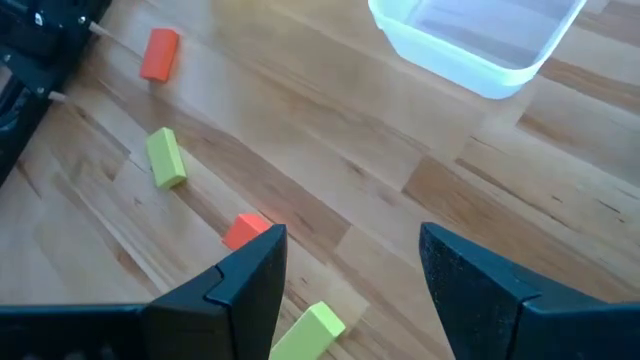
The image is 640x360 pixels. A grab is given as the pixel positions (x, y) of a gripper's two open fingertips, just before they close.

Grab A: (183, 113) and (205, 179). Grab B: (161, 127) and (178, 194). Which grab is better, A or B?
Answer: B

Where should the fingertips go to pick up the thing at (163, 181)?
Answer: [[151, 174], [188, 143]]

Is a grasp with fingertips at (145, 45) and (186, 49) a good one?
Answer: Yes

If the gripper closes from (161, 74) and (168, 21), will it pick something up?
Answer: No

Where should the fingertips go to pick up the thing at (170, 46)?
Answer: [[139, 61], [185, 59]]

